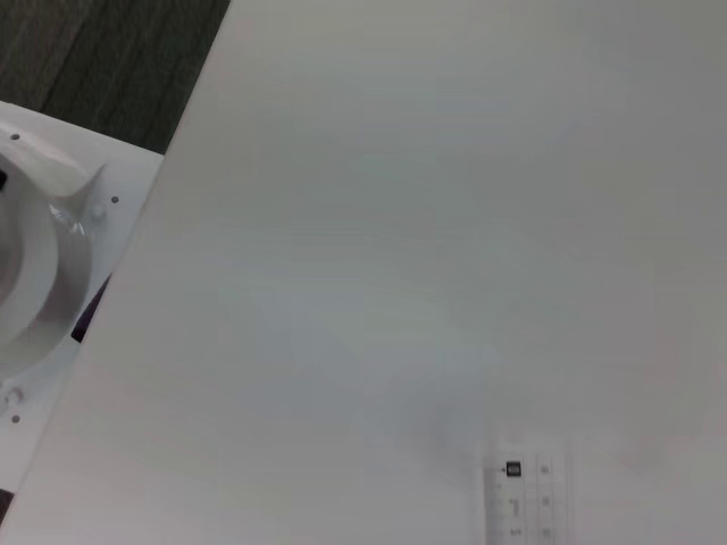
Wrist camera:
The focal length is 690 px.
Along the viewing direction, how far away is point (247, 169)? -> Roughly 270 millimeters
depth from camera for point (191, 291) -> Roughly 258 millimeters
Determine the distance from point (560, 223) to point (685, 234). -> Roughly 50 millimeters
please estimate depth for point (541, 293) -> Roughly 265 millimeters
How far away from the viewer does point (31, 497) sit? -> Roughly 239 millimeters
How much is the distance from point (541, 293) to point (31, 497)? -> Roughly 197 millimeters
Could you estimate how far point (560, 223) is from the camera? -> Roughly 272 millimeters
Report the depth value at point (159, 190). -> Roughly 266 millimeters
